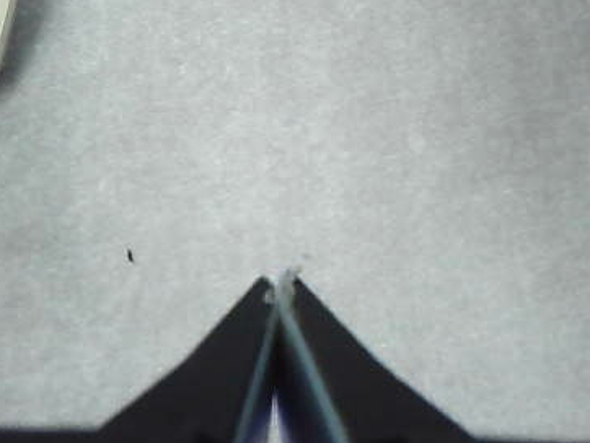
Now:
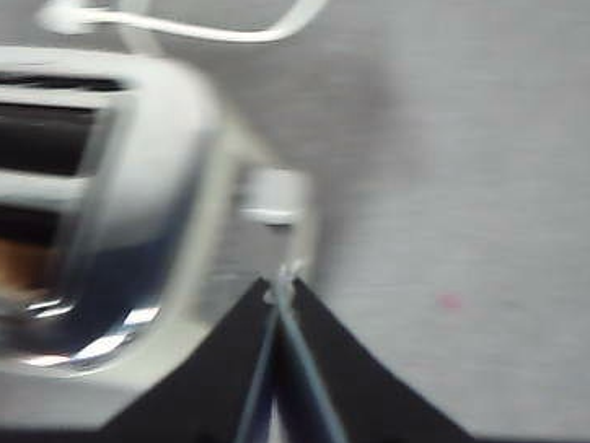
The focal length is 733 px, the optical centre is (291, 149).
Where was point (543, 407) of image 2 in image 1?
[324, 87]
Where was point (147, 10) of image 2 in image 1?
out of view
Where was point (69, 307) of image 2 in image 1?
out of view
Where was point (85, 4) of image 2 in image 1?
out of view
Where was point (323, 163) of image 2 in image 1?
out of view
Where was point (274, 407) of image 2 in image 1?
on the gripper
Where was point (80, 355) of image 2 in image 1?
out of view
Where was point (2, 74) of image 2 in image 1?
out of view
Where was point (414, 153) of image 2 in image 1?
out of view
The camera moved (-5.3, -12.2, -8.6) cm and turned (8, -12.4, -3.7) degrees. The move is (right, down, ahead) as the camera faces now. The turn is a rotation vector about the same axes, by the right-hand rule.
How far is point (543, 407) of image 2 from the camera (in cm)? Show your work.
Same point in image 1: (324, 87)
Lens distortion: small
Without the rotation = (324, 87) rotated by (-8, 12.4, 3.7) degrees = (488, 197)
Parallax in y = 197 - 407 = -210 px
Pixels from centre = 197 - 149 = 48 px
Depth = (focal length * move down - pixels from centre * move ahead) / parallax = (733 * (-12.2) - 48 * (-8.6)) / (-210) = (-8942.6 - (-412.8)) / (-210) = -8529.8 / (-210) = 40.6 cm
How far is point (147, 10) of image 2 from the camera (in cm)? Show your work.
Same point in image 1: out of view, so can't triangulate
Depth: about 61.3 cm
